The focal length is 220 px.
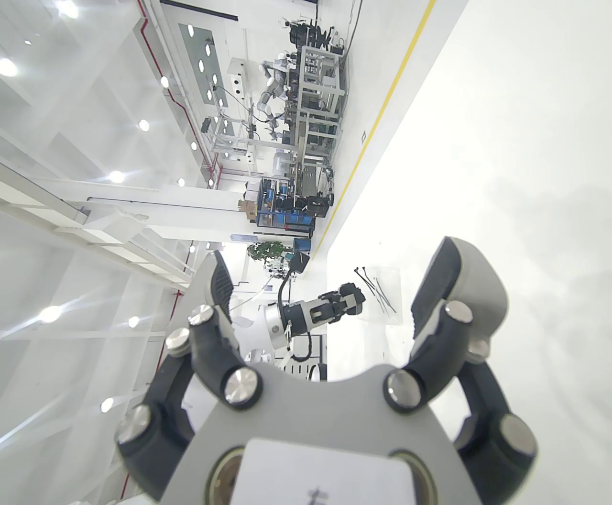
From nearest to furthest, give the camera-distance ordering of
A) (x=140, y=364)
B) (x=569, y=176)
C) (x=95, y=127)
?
(x=569, y=176) → (x=95, y=127) → (x=140, y=364)

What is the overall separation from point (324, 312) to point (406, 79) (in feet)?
6.771

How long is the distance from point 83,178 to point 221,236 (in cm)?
262.3

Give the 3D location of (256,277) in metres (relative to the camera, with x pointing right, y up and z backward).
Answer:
(-2.167, -1.316, -6.787)

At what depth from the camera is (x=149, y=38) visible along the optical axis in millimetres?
4490

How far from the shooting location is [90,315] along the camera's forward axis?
4180 mm

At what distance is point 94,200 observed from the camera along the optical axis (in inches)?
159.48

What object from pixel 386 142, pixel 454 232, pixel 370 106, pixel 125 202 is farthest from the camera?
pixel 125 202

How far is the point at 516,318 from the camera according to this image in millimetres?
173

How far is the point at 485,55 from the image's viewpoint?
22.9 cm

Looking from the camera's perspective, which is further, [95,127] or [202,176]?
[202,176]

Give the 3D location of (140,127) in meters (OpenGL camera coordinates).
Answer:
(-3.923, 2.310, -4.539)

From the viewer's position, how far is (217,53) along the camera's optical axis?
5.033 m

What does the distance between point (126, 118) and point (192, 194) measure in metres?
1.820

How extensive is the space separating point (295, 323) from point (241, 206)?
17.087 ft

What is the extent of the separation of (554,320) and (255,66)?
665.9cm

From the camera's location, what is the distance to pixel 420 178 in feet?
1.067

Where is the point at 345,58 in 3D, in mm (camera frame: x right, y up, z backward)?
(387, 3212, -3832)

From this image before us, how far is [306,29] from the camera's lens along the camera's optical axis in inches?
158.13

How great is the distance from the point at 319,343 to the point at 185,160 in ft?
19.572

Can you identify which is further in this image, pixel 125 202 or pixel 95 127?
pixel 125 202

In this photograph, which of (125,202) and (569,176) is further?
(125,202)

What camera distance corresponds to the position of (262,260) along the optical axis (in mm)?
6798
